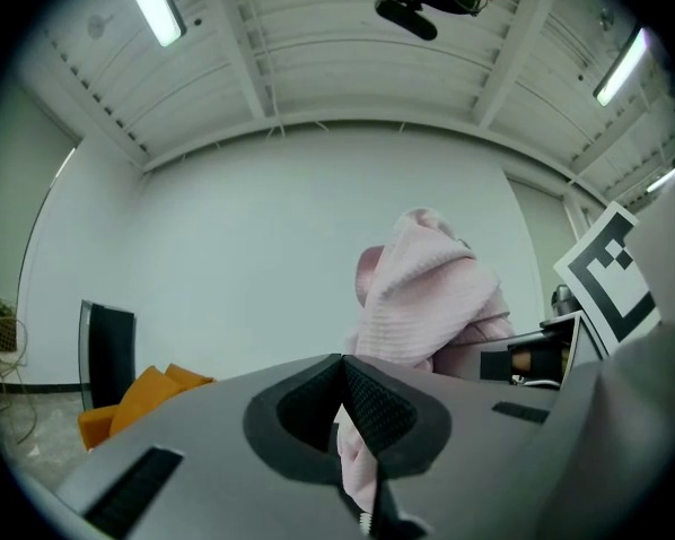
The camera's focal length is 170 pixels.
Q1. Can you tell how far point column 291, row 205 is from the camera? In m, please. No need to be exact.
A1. 1.10 metres

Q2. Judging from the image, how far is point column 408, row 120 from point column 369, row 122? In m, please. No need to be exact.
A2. 0.36 metres

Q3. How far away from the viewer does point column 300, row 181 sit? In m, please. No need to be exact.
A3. 1.16 metres

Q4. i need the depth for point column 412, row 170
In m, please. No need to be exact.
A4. 1.15 metres

